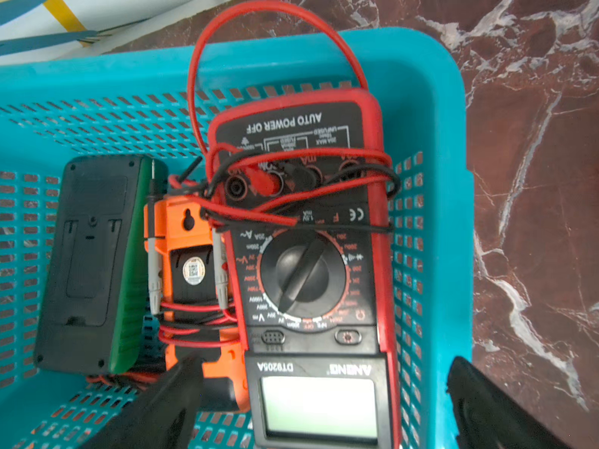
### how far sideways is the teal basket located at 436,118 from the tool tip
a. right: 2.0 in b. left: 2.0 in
a.

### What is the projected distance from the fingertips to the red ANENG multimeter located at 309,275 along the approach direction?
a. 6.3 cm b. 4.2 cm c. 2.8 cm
b.

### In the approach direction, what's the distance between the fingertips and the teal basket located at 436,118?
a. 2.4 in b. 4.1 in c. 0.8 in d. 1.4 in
a.

